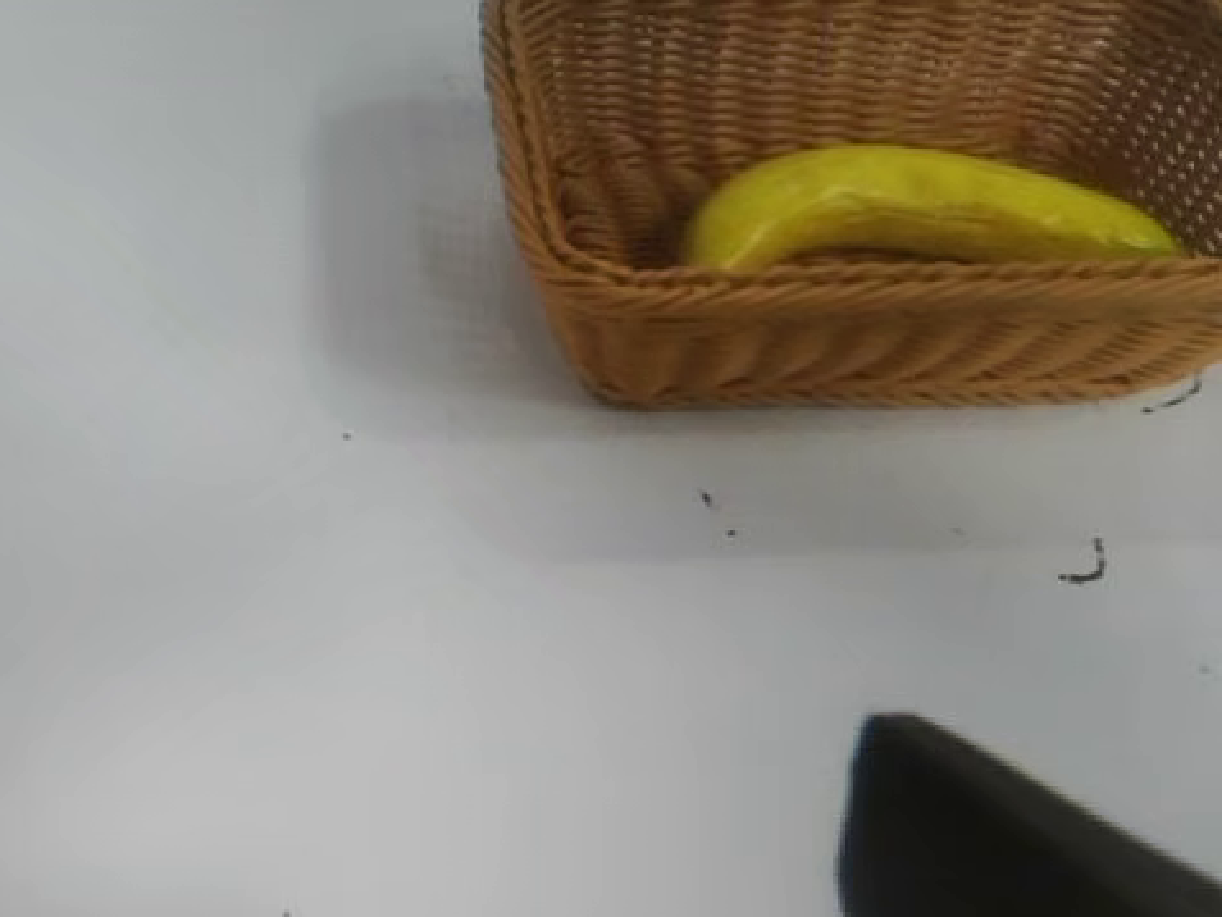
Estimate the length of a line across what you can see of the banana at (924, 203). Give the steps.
Actual size ~ 15.2 cm
Endpoints: (699, 212), (1116, 197)
Size in pixels = sqrt((1116 - 699)**2 + (212 - 197)**2) = 417 px
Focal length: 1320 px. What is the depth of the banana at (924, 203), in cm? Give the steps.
Depth = focal length * actual size / size in pixels = 1320 * 15.2 / 417 = 48.1 cm
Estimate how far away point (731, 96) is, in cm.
54.6
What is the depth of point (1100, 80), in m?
0.541
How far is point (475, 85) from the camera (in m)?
0.612
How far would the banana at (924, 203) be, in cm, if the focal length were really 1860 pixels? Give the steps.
Depth = focal length * actual size / size in pixels = 1860 * 15.2 / 417 = 67.8 cm
